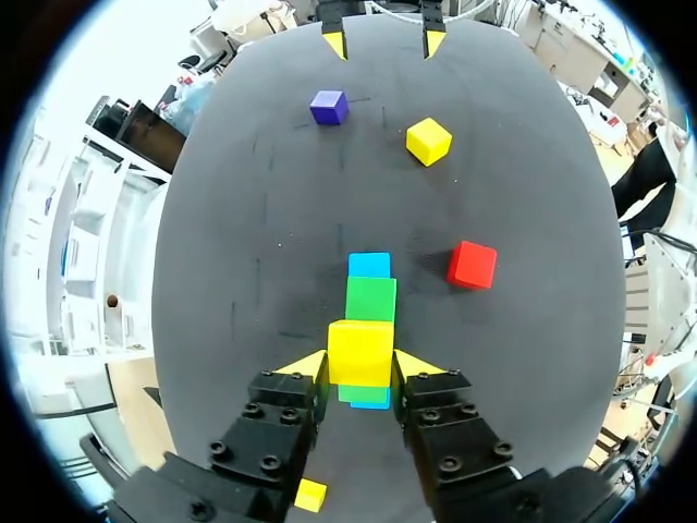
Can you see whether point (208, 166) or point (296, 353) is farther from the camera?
point (208, 166)
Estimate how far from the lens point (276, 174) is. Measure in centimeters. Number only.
23
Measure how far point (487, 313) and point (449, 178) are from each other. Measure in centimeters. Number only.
13
